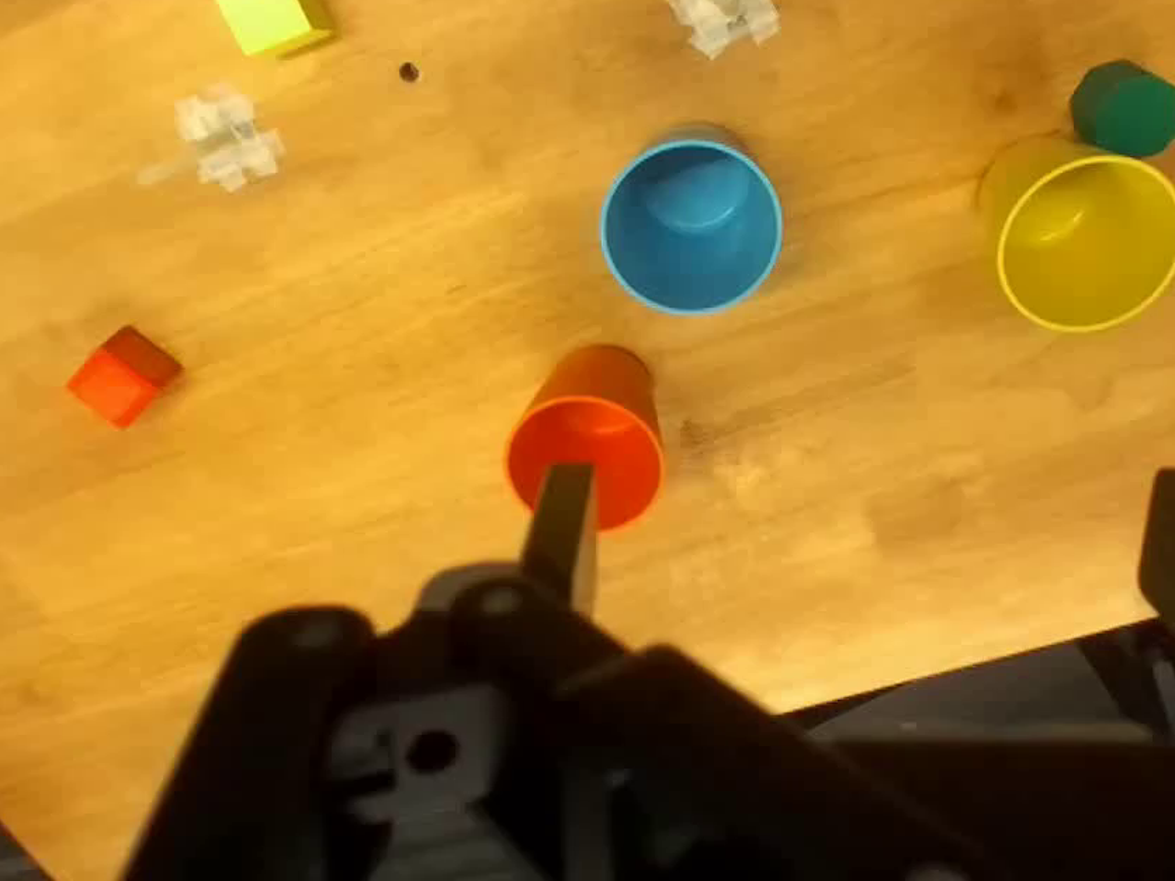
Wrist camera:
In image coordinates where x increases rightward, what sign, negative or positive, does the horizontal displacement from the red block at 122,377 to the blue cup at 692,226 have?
positive
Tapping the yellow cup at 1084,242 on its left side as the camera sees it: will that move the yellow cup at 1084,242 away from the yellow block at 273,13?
yes
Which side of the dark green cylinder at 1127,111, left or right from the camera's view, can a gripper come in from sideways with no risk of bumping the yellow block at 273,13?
right
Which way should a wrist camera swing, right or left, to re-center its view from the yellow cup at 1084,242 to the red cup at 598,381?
left
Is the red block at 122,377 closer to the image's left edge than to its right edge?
yes
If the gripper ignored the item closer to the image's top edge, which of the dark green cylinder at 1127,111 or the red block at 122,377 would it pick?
the red block
